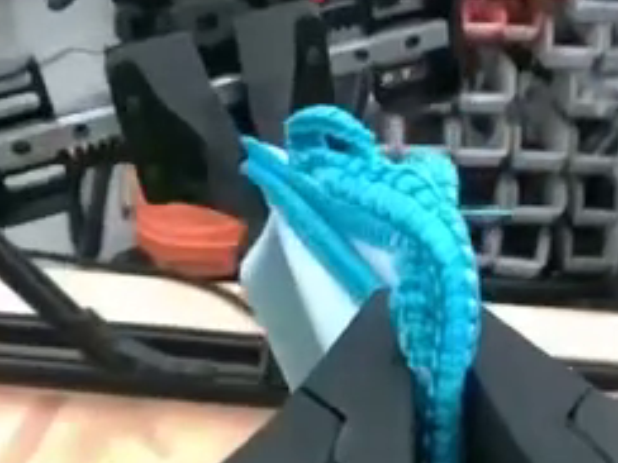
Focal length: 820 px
Which of point (x=566, y=191) and point (x=416, y=54) is at the greater distance from the camera? Format: JSON
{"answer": "point (x=566, y=191)"}
camera to point (x=188, y=135) distance pls
Report lengths in m. Format: JSON
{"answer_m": 0.24}
Of point (x=497, y=201) and point (x=234, y=87), which one is farther from the camera? Format: JSON
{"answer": "point (x=497, y=201)"}
Looking at this photo, what's the depth of point (x=79, y=380) (m)? Format: JSON
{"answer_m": 0.64}
distance from camera to point (x=510, y=360) (m)? Format: JSON
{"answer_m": 0.08}
How far is it from point (x=79, y=380) over to point (x=416, y=54) (m)? Format: JSON
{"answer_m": 0.44}
